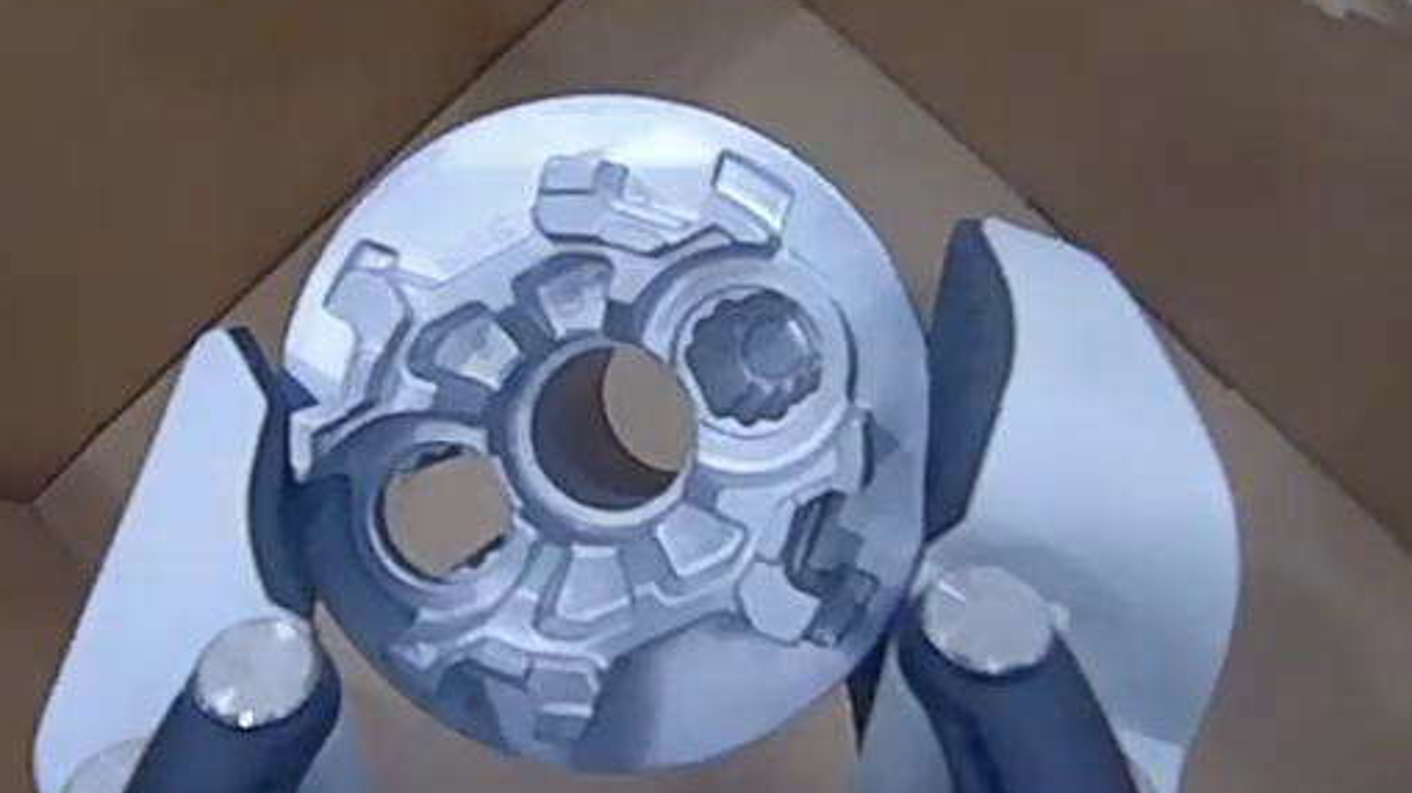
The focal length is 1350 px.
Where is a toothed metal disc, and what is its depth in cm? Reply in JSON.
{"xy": [692, 564], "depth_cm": 11.8}
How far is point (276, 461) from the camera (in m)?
0.115
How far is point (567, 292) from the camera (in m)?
0.125
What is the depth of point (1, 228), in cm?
25.7
